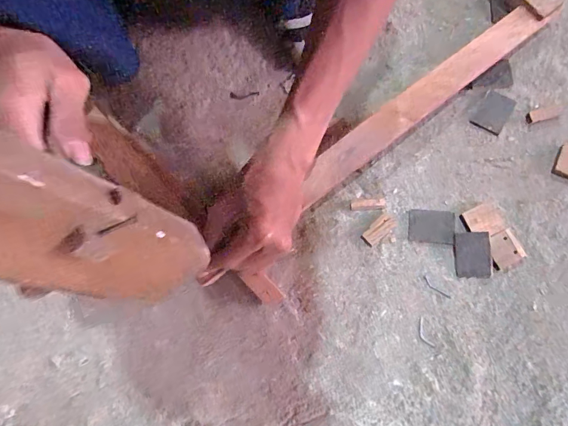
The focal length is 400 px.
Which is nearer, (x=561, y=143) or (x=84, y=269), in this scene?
(x=84, y=269)

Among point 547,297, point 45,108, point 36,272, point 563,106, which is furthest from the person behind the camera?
point 563,106

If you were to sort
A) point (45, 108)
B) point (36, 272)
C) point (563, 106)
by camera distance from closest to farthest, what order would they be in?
point (36, 272), point (45, 108), point (563, 106)

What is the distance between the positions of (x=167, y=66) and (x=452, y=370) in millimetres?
464

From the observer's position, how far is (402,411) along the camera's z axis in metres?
0.381

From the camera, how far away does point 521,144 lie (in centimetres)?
42.9

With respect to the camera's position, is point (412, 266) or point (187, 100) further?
point (187, 100)

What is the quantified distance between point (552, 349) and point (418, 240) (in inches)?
6.67

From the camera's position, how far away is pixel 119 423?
417mm

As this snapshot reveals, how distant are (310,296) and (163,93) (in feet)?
0.952

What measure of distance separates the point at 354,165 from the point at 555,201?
225 millimetres

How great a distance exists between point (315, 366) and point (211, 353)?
106 mm

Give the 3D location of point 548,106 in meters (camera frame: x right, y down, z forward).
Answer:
(0.308, -0.124, 0.431)

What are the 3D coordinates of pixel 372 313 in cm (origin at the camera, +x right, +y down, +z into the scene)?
(9.4, 10.5, 40.7)

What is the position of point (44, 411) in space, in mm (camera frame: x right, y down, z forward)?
(-234, 197, 423)

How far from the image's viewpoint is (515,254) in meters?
0.396

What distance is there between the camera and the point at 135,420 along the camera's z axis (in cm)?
41.5

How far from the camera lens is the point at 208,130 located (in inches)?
18.48

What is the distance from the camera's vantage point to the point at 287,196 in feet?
1.216

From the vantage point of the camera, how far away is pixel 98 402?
16.66 inches

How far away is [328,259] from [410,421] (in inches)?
7.03

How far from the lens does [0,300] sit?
448 millimetres

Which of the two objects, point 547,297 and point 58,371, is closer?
point 547,297
